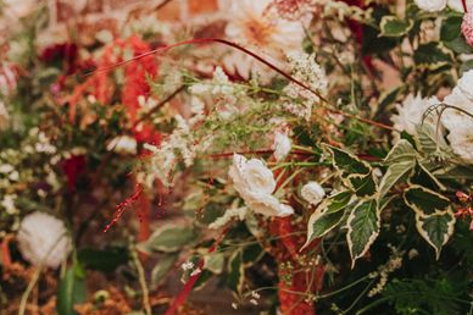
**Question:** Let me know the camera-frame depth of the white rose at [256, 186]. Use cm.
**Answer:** 119.9 cm.

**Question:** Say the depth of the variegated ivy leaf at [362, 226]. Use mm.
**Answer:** Estimated at 1184 mm.

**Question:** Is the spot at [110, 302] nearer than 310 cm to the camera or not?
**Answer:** Yes

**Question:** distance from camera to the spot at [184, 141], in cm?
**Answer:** 127.4 cm.

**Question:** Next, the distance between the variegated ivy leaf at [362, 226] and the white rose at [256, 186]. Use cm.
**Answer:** About 11.0 cm apart.

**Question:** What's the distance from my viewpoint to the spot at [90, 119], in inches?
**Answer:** Roughly 70.4 in from the viewpoint.

